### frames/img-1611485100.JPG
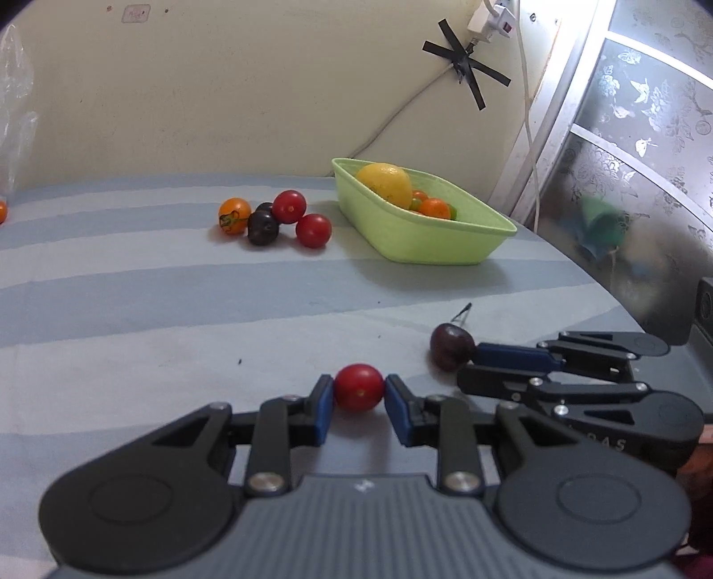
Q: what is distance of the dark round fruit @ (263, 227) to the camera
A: The z-distance from the camera to the dark round fruit @ (263, 227) is 0.244 meters.
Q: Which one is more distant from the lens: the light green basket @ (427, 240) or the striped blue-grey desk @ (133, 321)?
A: Of the light green basket @ (427, 240) and the striped blue-grey desk @ (133, 321), the more remote from the camera is the light green basket.
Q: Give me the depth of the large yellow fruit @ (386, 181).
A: In camera coordinates, the large yellow fruit @ (386, 181) has a depth of 0.304 meters.
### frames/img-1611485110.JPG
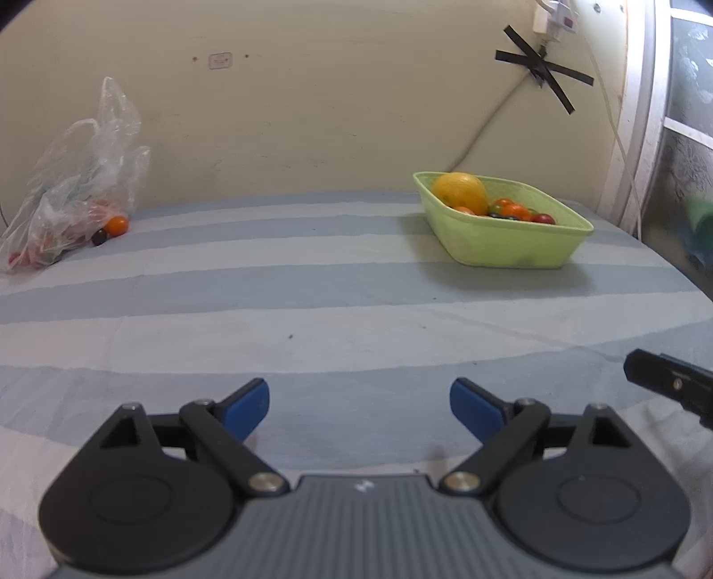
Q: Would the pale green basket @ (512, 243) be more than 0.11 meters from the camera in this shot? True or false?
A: true
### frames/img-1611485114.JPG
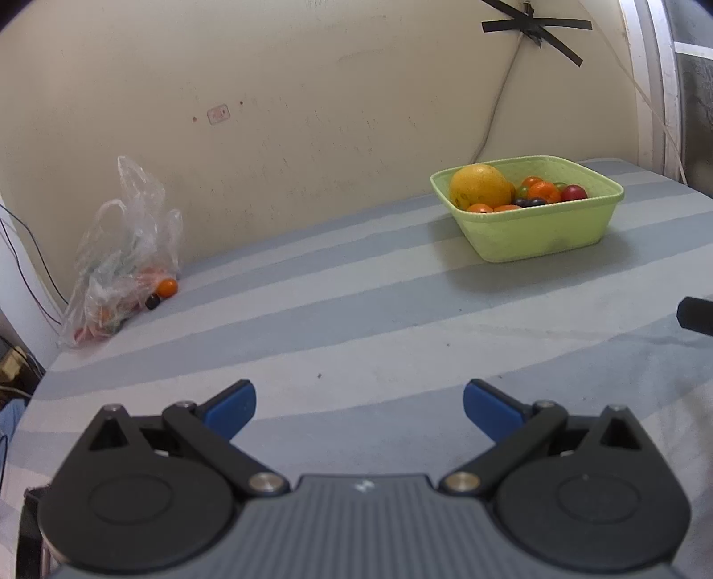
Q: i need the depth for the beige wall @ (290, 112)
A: In camera coordinates, the beige wall @ (290, 112) has a depth of 0.402 meters.
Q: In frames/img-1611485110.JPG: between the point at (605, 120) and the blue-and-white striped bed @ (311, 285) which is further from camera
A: Between the point at (605, 120) and the blue-and-white striped bed @ (311, 285), the one lying at greater depth is the point at (605, 120).
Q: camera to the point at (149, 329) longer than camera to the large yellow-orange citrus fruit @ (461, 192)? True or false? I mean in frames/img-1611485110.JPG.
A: false
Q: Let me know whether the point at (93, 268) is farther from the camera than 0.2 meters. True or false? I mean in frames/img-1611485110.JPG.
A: true
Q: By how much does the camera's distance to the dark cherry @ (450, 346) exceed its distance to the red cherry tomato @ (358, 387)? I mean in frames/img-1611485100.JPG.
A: The distance from the camera to the dark cherry @ (450, 346) exceeds that to the red cherry tomato @ (358, 387) by 0.052 meters.
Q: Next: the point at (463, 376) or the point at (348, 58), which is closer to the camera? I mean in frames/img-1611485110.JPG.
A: Between the point at (348, 58) and the point at (463, 376), the nearer to the camera turns out to be the point at (463, 376).
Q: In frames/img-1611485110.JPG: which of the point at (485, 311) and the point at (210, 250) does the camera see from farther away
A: Comparing how far the point at (485, 311) and the point at (210, 250) are from the camera, the farther is the point at (210, 250).
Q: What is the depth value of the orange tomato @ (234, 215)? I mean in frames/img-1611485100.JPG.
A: The orange tomato @ (234, 215) sits 0.242 meters from the camera.
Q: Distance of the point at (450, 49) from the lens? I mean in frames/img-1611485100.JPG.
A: Along the camera's viewing axis, the point at (450, 49) is 0.410 meters out.
